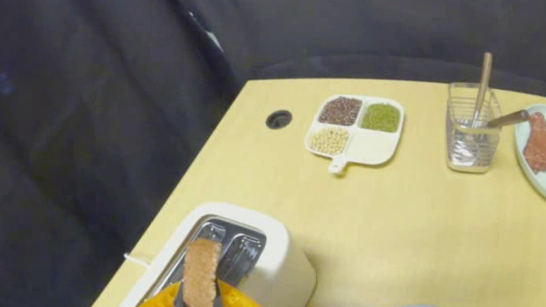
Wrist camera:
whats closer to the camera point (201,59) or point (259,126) point (259,126)
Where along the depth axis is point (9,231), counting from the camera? 41.8 cm
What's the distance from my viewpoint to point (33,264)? 45.6 cm
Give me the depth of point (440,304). 27.5 cm
